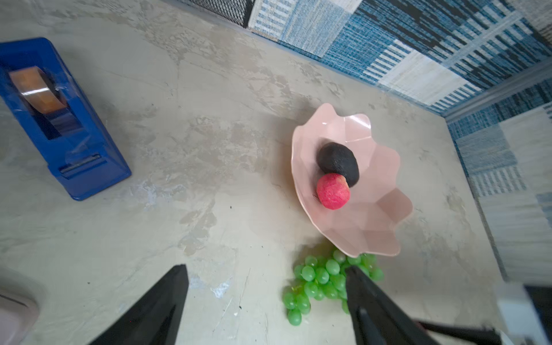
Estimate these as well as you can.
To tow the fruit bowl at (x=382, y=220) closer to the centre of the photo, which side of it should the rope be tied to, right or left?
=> left
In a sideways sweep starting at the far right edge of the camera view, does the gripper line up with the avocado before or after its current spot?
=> before
